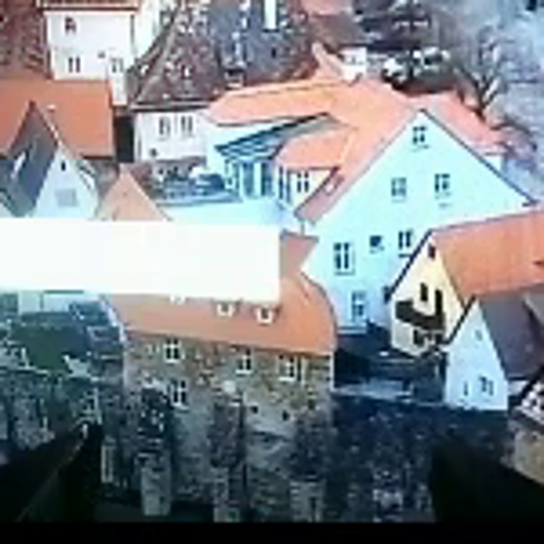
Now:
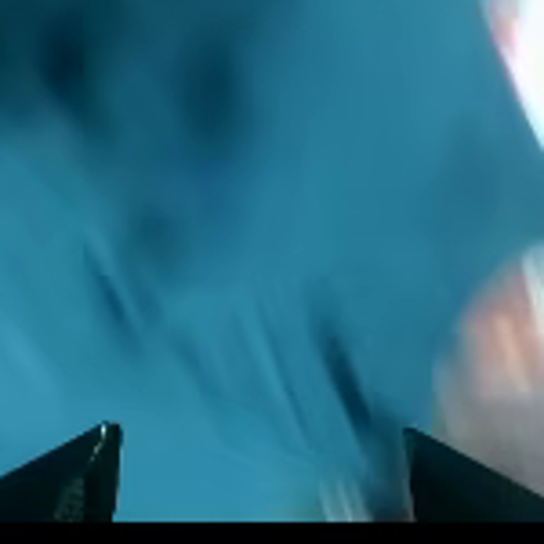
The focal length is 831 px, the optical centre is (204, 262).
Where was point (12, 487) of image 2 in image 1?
on the gripper
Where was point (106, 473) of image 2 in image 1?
on the gripper
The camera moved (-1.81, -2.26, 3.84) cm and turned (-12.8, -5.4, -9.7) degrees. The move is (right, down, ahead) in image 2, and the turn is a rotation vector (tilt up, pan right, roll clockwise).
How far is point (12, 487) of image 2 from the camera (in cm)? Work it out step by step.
In image 1: it moves with the camera, so can't triangulate
Estimated depth ≈ 15.0 cm
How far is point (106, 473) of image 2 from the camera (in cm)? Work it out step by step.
In image 1: it moves with the camera, so can't triangulate
Estimated depth ≈ 18.4 cm
